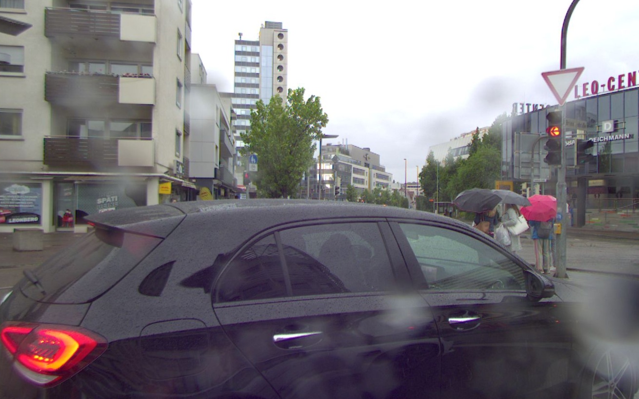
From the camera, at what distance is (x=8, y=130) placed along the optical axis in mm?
21536

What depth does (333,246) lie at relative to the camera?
313cm

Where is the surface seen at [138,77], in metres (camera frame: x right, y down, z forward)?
(-8.26, -5.34, 21.84)

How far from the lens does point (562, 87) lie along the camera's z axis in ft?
32.3

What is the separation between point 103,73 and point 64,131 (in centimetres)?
301

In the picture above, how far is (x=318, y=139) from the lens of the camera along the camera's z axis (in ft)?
107

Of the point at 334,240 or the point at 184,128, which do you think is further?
the point at 184,128

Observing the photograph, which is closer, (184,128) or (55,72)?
(55,72)

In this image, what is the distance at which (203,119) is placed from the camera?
3227 cm

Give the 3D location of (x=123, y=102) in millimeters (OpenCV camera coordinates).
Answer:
(-9398, -4459, 22966)

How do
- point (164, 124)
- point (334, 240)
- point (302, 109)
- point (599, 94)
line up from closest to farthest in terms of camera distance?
point (334, 240)
point (599, 94)
point (164, 124)
point (302, 109)

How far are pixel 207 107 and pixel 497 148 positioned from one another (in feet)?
175

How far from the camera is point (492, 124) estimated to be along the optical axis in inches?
2928

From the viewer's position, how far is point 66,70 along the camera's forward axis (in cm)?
2141

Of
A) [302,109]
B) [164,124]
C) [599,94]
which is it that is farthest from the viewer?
[302,109]

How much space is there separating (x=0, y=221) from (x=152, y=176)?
22.3 feet

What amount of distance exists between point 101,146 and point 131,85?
12.1 ft

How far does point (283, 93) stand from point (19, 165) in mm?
16439

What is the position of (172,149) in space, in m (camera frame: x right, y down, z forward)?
(-8.16, -2.67, 26.56)

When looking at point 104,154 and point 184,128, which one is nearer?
point 104,154

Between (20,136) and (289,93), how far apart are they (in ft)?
51.6

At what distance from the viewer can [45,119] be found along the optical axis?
853 inches

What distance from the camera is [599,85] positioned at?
957cm
